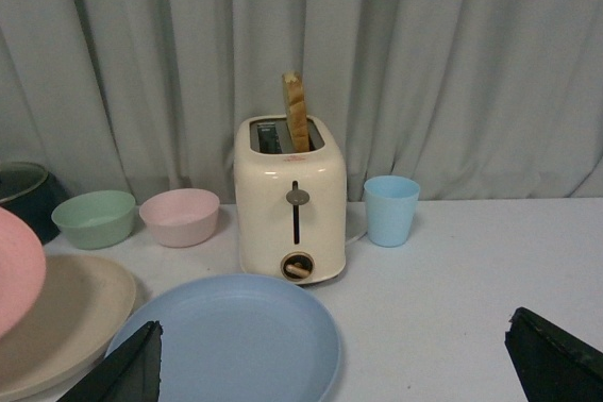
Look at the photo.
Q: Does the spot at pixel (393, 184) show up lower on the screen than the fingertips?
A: no
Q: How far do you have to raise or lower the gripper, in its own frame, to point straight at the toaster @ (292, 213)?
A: 152 millimeters down
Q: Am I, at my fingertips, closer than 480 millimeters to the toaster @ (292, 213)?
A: yes
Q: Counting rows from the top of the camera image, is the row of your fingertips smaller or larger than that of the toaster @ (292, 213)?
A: larger
